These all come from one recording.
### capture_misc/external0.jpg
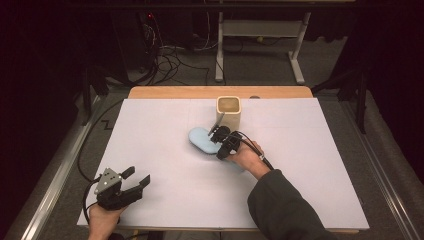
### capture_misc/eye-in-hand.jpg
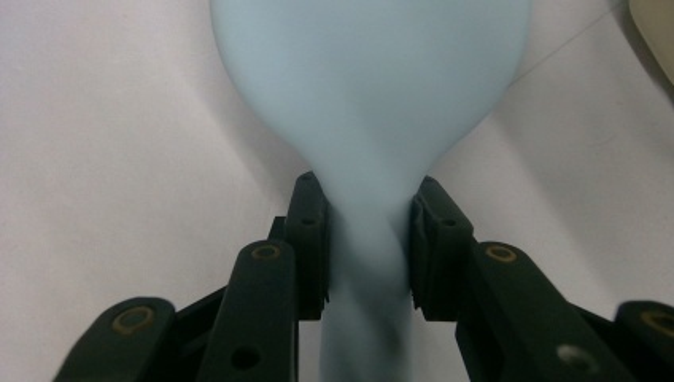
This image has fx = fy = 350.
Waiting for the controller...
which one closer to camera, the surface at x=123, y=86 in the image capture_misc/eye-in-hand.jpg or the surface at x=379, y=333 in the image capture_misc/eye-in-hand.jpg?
surface at x=379, y=333 in the image capture_misc/eye-in-hand.jpg

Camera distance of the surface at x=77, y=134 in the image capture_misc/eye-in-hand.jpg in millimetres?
107

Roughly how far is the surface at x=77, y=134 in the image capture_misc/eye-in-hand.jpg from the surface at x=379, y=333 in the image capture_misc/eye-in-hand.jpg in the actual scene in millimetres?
108

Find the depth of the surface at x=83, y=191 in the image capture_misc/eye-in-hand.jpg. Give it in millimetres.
108

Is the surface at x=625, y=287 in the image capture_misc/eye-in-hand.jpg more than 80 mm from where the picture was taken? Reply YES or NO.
YES

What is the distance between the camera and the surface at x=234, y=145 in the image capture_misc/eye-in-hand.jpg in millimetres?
108

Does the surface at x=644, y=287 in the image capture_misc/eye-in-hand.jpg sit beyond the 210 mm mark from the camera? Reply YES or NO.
NO

